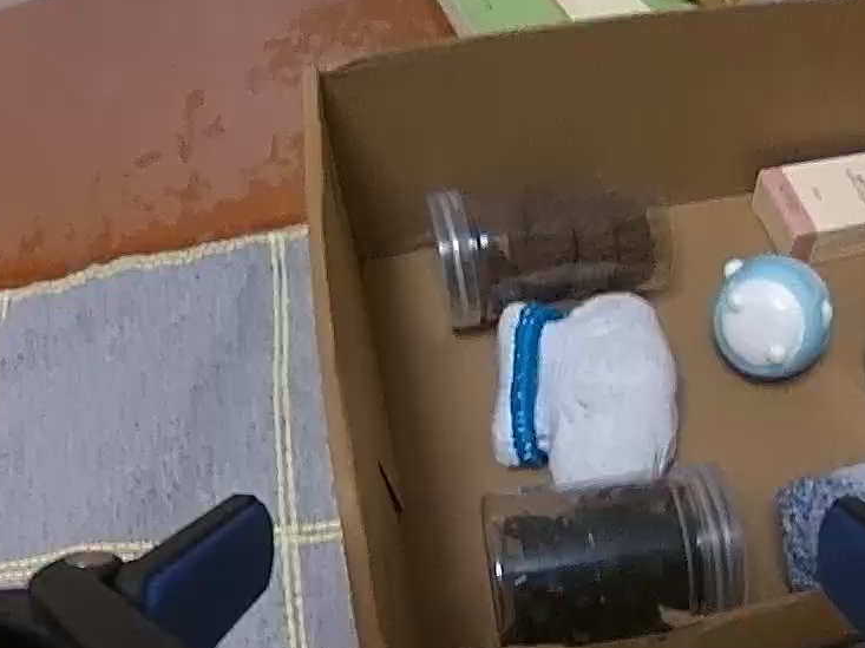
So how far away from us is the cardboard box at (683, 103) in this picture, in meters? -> 0.352 m
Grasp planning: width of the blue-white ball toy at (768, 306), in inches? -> 1.8 in
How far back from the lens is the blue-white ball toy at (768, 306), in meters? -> 0.312 m
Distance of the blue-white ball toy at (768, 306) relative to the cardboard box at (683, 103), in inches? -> 3.7 in
